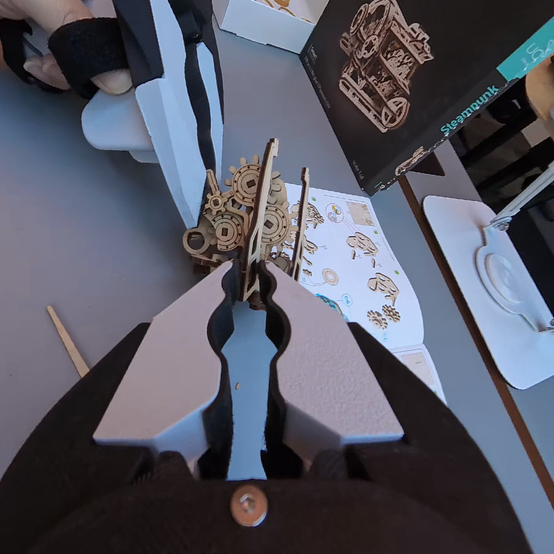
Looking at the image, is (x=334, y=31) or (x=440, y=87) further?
(x=334, y=31)

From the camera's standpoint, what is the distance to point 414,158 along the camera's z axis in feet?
0.946

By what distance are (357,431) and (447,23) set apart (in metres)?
0.307

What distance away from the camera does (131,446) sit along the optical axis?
0.195 feet

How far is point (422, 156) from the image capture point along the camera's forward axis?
0.288m

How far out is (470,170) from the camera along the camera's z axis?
2.094 meters

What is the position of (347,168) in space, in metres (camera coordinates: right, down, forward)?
(0.071, -0.111, 0.336)

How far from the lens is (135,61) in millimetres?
129

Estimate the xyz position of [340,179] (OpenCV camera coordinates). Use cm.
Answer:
(6.1, -9.6, 32.2)

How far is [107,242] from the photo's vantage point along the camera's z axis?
0.178 m

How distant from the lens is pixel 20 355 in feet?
0.446

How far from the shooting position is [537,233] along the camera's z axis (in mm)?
1112

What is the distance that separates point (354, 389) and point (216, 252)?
0.116 m

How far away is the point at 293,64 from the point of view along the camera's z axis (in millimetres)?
368

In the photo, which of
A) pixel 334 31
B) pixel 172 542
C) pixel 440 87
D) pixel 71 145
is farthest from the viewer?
pixel 334 31

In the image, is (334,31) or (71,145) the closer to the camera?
(71,145)

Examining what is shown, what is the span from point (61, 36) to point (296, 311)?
5.96 inches

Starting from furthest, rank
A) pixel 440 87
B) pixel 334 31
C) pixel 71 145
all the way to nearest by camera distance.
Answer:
pixel 334 31 → pixel 440 87 → pixel 71 145

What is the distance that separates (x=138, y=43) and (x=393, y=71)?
24.0cm

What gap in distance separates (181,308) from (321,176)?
9.67 inches

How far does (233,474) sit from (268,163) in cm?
16.1

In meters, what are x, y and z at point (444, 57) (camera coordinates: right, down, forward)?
(0.125, -0.165, 0.254)
